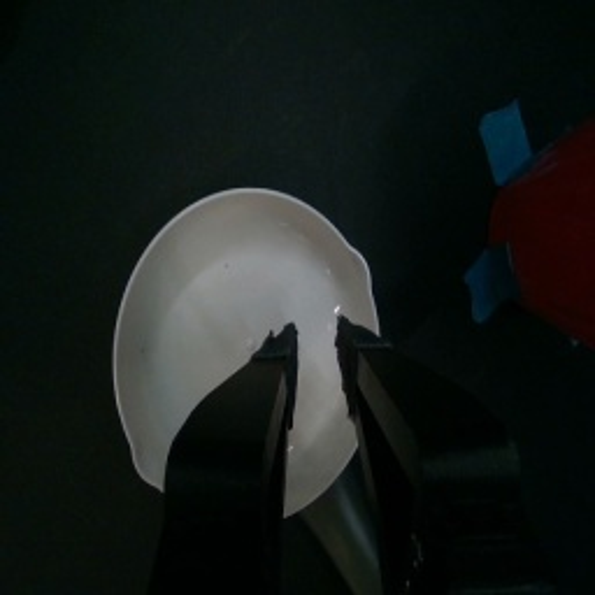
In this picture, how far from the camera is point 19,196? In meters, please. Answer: 0.177 m
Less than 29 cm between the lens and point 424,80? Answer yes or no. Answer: yes
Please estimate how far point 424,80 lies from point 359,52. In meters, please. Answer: 0.036 m
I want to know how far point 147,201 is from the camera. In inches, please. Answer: 7.1 in
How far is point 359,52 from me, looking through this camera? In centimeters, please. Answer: 18.6 cm
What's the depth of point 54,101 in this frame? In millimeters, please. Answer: 176 mm
